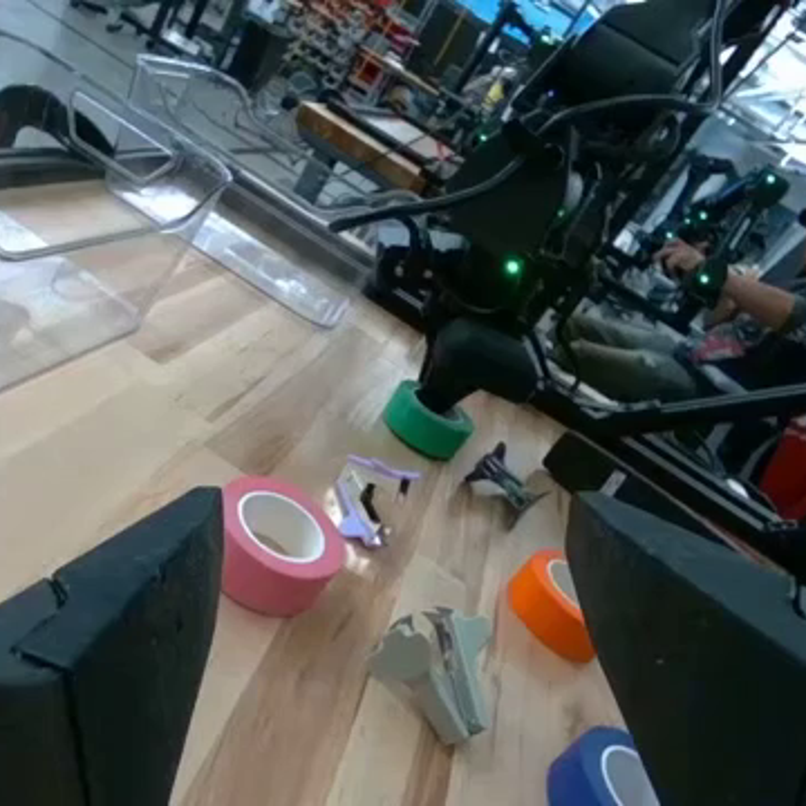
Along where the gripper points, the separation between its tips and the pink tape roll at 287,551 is 19 cm.
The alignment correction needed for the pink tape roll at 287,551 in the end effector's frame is 3 cm left and 11 cm down.
